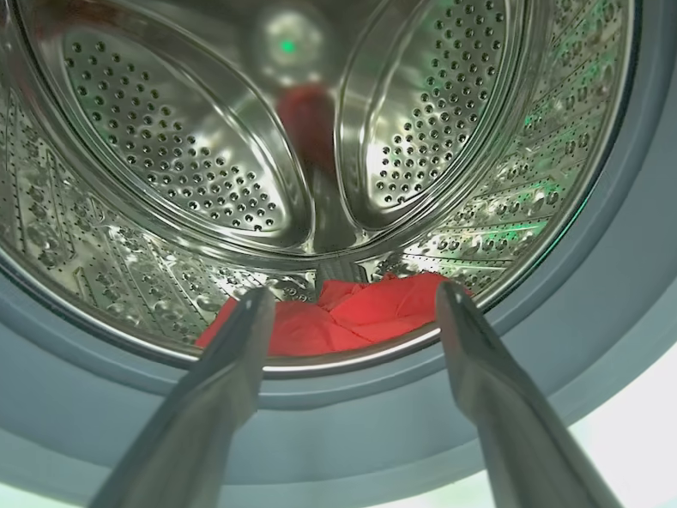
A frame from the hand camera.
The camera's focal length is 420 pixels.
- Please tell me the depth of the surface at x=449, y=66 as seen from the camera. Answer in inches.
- ~17.1 in.
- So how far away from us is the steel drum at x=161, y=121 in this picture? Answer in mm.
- ~441 mm.
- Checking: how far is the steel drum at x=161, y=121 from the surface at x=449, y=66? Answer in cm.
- ~31.1 cm.
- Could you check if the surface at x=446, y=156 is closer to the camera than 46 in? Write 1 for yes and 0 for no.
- 1
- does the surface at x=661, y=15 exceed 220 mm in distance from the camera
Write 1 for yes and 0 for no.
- 0
